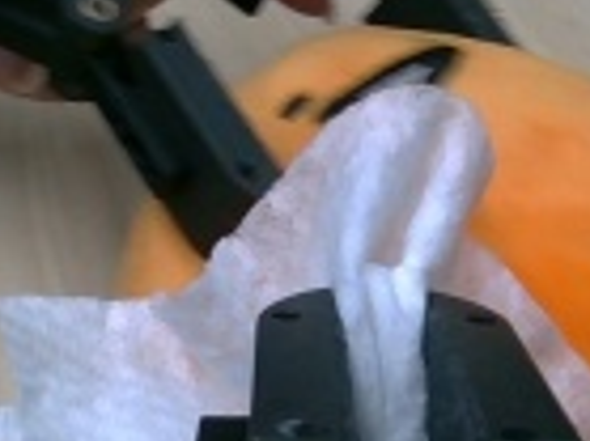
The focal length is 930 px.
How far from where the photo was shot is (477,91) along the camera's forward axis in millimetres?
120

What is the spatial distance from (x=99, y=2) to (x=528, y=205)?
0.081m

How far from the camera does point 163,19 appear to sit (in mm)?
361

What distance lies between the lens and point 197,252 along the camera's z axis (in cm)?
15.2

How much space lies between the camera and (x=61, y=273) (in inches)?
10.11

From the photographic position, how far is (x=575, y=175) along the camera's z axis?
0.353ft

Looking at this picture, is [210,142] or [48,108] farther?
[48,108]

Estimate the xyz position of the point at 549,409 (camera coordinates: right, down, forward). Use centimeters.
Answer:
(2.0, 1.5, 7.2)

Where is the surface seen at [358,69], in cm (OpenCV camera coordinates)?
(1.1, -2.5, 16.0)

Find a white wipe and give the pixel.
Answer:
[146,400]

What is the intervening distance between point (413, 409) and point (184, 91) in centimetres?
7.7

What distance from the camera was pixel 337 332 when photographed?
85 millimetres

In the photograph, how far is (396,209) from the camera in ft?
0.316

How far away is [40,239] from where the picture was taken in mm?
268

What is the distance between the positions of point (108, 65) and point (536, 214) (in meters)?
0.079
